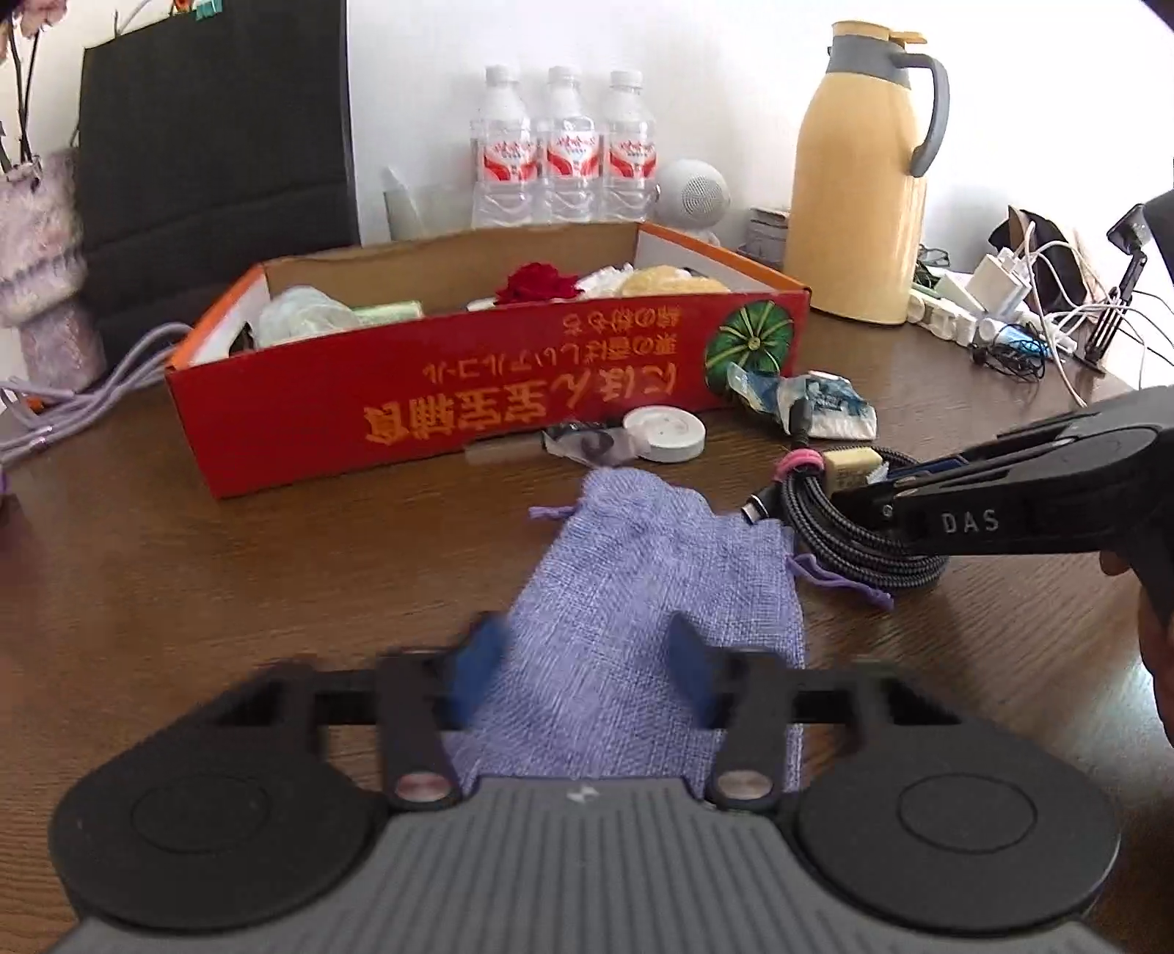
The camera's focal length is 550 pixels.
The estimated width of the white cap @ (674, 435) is 36mm.
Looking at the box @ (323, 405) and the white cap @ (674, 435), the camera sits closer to the box.
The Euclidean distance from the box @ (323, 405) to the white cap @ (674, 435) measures 162mm.
